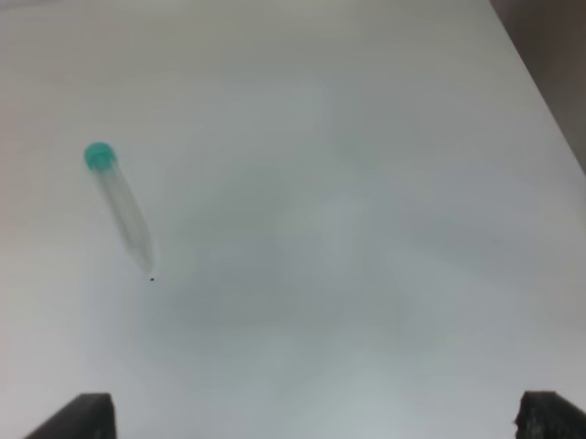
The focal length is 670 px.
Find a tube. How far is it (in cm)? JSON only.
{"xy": [121, 208], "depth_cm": 48.3}
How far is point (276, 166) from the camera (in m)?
0.50
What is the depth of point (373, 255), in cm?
44.8
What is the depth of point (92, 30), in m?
0.61
